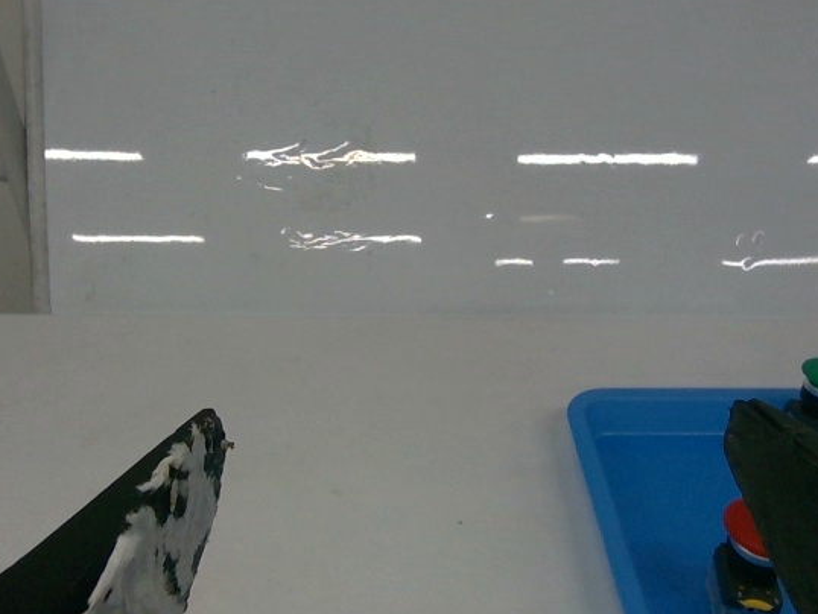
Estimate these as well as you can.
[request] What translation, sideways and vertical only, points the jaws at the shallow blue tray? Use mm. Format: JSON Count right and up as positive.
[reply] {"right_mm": 165, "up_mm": -279}
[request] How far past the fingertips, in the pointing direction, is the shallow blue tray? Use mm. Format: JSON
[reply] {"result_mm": 278}
